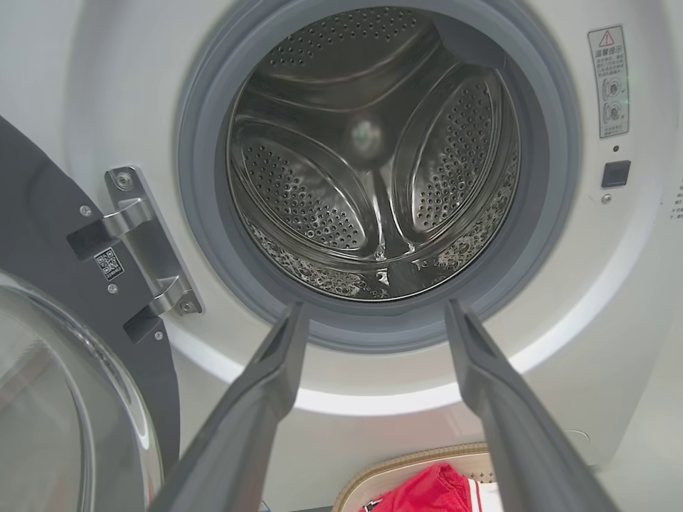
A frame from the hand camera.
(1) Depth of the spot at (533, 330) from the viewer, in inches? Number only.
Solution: 13.3
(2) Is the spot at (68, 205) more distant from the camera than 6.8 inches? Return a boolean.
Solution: true
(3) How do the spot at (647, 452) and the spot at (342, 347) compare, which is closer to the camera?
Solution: spot at (342, 347)
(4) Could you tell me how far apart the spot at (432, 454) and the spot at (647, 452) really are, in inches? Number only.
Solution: 17.4
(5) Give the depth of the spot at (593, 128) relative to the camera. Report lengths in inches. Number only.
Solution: 9.7
